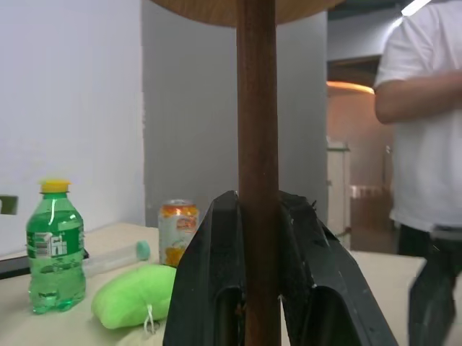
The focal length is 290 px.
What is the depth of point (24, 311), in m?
0.340
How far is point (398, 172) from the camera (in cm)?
75.7
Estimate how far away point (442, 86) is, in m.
0.619
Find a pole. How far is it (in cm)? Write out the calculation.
Location: (257, 88)
Opposite edges: (239, 173), (277, 172)
Size in pixels = √((277 - 239)² + (173 - 172)²) = 38 px
True size ≈ 1.1 cm
Depth = focal length · true size / size in pixels = 290 · 1.1 / 38 = 8.4 cm
